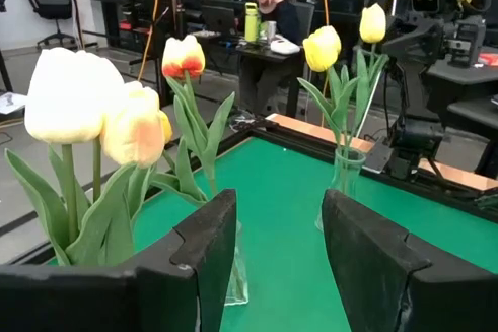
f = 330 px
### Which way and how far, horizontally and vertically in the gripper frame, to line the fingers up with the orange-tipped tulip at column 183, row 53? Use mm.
left by 72, then up by 37

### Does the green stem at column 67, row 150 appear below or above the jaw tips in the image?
above

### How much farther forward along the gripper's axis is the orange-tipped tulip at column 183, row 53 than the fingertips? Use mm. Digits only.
240

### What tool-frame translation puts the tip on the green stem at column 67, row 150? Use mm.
left by 100, then up by 0, then forward by 57

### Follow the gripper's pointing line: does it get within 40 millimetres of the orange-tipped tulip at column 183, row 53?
nope

